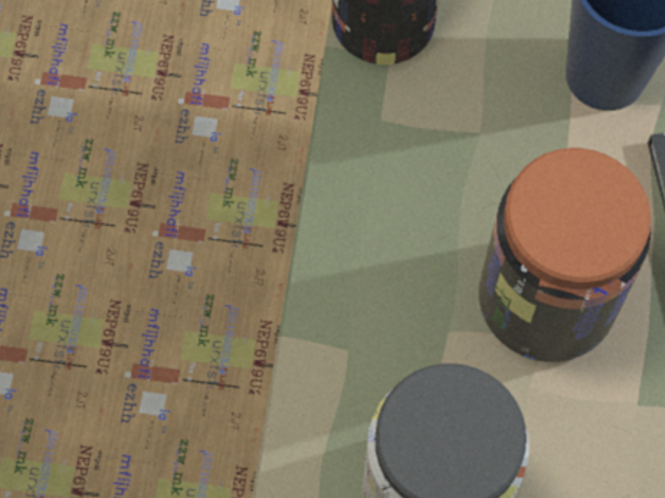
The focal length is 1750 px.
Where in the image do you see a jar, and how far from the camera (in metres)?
[563, 254], 0.891 metres

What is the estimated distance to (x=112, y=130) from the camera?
1.900 m

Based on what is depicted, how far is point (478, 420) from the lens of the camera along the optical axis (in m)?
0.867

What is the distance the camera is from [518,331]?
0.971m

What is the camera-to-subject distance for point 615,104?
105.6 centimetres

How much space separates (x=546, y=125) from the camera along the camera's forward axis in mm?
1062

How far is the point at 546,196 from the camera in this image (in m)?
0.903

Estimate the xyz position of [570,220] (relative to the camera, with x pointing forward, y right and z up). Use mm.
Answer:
(898, 123, 14)

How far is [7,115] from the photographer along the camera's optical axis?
1.904m

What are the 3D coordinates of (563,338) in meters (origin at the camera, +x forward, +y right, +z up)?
(0.962, 0.128, -0.050)

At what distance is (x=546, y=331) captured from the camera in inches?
37.54
